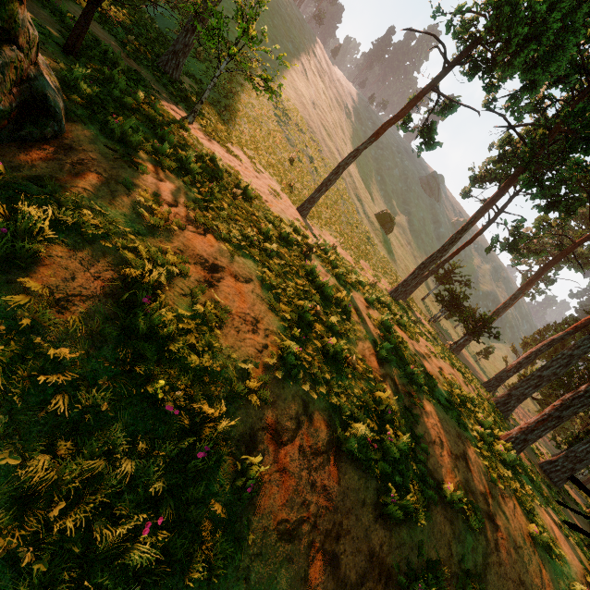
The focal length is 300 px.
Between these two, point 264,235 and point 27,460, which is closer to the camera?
point 27,460

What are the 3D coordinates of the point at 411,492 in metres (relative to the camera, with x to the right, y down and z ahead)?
(2.31, 3.90, 5.84)

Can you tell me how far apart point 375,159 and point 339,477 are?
8405 centimetres

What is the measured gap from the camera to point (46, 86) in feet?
15.3

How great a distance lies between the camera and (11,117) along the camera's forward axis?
4.18m

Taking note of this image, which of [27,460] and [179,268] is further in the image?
[179,268]

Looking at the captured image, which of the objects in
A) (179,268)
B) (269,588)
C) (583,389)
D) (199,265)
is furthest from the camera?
(583,389)

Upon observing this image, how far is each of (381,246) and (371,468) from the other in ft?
124

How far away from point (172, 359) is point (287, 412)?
7.03 ft

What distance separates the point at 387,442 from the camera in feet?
19.6

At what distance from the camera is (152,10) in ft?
71.8

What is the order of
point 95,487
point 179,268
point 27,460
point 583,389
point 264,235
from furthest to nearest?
point 583,389, point 264,235, point 179,268, point 95,487, point 27,460

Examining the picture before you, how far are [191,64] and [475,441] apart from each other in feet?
88.1

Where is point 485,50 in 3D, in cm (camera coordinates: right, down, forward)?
(1161, -1487, 1798)

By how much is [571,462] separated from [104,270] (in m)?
23.5

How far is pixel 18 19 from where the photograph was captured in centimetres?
372

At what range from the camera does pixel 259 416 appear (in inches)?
180

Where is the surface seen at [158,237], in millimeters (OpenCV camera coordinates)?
(-2367, -1005, 5137)

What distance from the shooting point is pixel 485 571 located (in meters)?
6.10

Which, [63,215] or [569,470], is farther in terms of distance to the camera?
[569,470]

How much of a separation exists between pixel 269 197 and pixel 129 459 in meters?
12.0

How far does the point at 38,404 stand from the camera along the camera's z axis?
113 inches

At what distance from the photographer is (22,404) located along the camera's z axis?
110 inches
